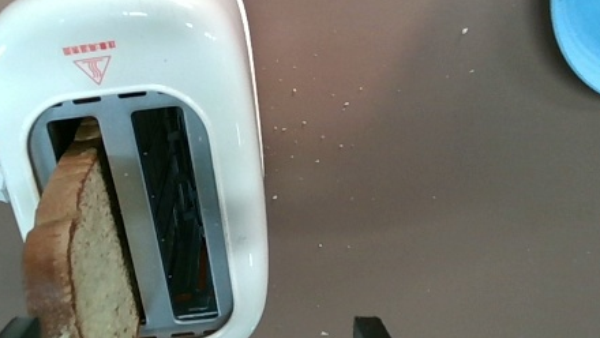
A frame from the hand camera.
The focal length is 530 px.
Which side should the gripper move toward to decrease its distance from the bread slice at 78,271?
Left
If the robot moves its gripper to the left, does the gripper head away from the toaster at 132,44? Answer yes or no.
No
